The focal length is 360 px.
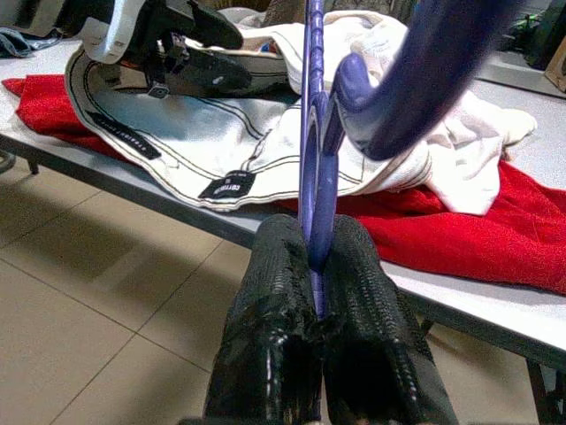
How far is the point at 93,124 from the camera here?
0.836ft

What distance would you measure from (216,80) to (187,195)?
9.8 cm

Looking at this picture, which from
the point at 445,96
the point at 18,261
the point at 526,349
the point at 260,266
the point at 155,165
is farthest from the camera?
the point at 18,261

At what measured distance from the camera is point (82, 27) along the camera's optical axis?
20.9 cm

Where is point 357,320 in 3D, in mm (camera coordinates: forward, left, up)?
(59, -13, -18)

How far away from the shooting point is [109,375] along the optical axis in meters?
0.85

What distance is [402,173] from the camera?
209mm

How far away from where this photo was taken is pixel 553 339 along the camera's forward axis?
0.20 metres

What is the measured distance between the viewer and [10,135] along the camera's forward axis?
29.3 cm

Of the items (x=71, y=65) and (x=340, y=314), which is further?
(x=71, y=65)

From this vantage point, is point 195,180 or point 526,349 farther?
point 195,180

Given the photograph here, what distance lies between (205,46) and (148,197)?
0.12 meters

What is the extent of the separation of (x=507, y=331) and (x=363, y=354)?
196 millimetres

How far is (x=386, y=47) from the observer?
1.026 feet

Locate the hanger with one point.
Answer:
(311, 133)

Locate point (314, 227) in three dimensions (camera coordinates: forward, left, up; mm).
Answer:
(79, -7, -4)

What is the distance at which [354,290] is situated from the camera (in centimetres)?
6.4

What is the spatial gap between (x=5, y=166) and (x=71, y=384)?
106.6 cm
